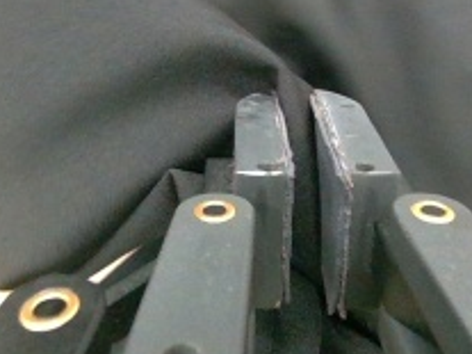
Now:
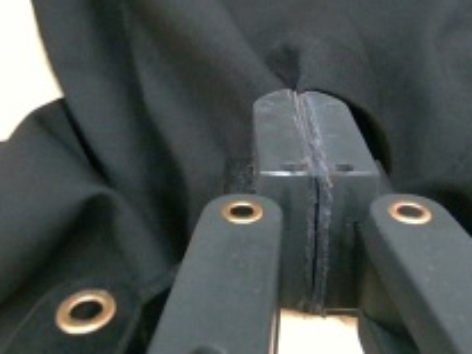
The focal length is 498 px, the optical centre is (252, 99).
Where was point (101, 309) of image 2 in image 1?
on the gripper
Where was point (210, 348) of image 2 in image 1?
on the gripper
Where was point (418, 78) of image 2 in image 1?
out of view
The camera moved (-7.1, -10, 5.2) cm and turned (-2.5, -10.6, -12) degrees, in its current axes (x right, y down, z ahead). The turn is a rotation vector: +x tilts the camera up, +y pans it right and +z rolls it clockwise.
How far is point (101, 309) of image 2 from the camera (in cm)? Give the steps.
Match in image 1: it moves with the camera, so can't triangulate
Depth ≈ 5.5 cm
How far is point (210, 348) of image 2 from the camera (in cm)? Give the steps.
Match in image 1: it moves with the camera, so can't triangulate
Depth ≈ 4.9 cm
